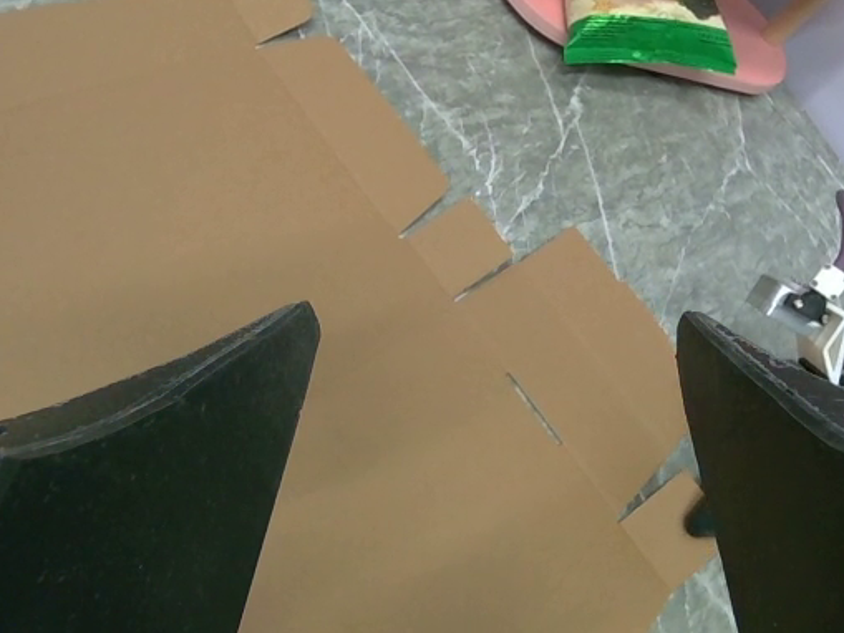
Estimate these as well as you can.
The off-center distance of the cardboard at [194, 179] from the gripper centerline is 7.9 inches to the left.
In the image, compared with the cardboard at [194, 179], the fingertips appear lower.
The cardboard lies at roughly 16.1 inches from the camera.
